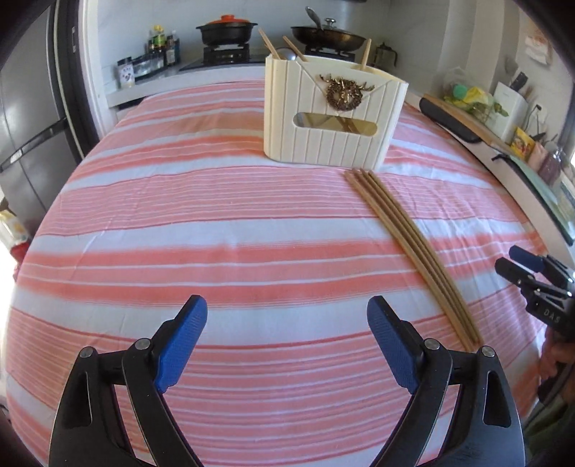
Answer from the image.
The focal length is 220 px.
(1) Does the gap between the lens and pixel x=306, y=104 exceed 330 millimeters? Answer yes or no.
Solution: no
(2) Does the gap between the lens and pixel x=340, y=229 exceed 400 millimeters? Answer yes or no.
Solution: no
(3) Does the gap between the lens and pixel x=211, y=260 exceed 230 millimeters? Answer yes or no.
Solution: no
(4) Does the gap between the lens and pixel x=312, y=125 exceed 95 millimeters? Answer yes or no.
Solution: yes
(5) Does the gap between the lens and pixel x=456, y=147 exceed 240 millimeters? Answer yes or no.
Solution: yes
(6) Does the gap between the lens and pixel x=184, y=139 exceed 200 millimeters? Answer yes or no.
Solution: yes
